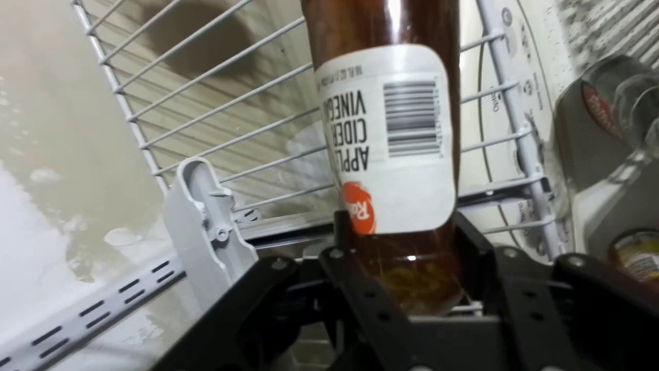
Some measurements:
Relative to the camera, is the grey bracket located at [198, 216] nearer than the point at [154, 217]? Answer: yes
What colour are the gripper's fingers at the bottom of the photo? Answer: Black.
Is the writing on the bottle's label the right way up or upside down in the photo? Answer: The writing on the label appears upside down.
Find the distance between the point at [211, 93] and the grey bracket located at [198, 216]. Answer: Best guess: 0.225 m.
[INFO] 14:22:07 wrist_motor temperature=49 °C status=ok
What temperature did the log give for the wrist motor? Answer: 49 °C
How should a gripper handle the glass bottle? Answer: Hold it firmly but gently, and avoid knocking it against the wire rack.
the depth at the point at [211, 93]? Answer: That's 0.450 m.
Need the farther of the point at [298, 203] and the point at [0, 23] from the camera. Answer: The point at [298, 203] lies farther out.
